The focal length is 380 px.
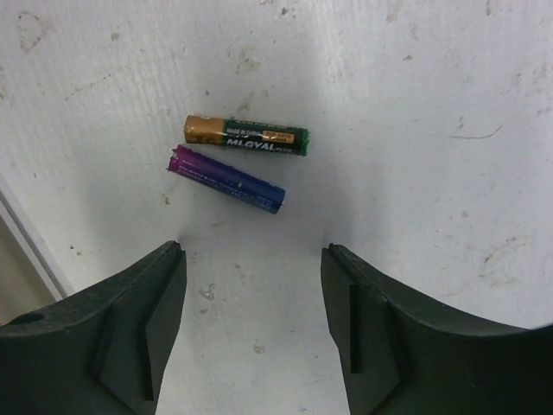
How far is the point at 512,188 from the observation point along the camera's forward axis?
147 mm

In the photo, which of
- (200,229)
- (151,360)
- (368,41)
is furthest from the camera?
(200,229)

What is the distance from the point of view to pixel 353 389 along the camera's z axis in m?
0.102

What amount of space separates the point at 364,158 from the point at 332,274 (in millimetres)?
45

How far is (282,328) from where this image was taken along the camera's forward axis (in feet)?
0.554

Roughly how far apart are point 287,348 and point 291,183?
0.080 meters

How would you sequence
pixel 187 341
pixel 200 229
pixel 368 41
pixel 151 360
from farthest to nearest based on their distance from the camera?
pixel 187 341
pixel 200 229
pixel 368 41
pixel 151 360

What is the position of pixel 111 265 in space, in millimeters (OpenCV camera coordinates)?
(-70, 25, 155)

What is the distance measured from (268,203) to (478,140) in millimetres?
80

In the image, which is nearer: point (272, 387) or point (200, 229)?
point (200, 229)

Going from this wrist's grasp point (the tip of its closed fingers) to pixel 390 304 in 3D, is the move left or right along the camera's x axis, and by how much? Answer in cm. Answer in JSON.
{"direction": "right", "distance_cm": 3.6}

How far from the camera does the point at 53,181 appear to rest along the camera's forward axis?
0.141 metres

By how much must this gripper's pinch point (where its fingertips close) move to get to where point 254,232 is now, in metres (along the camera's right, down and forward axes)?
(0.001, -0.008, 0.002)

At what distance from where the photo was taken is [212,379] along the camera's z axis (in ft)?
0.588

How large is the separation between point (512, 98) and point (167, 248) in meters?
0.134

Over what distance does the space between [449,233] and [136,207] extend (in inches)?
4.94

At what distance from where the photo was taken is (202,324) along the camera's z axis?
16.7 cm

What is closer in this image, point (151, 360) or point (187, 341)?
point (151, 360)

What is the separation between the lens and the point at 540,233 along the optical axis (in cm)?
15.4

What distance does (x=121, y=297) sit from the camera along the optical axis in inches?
3.44

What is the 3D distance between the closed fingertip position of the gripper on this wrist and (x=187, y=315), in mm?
45

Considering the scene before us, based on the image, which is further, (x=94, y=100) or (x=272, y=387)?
(x=272, y=387)

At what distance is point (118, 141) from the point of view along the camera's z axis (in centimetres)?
13.6

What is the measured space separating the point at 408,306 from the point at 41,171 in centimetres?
13.7

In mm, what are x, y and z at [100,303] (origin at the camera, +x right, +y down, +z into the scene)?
(-40, 22, 84)

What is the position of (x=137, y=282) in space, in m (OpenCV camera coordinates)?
(-0.037, 0.020, 0.099)

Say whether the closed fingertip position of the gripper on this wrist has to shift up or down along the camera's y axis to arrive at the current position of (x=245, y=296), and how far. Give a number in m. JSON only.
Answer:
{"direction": "down", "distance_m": 0.020}
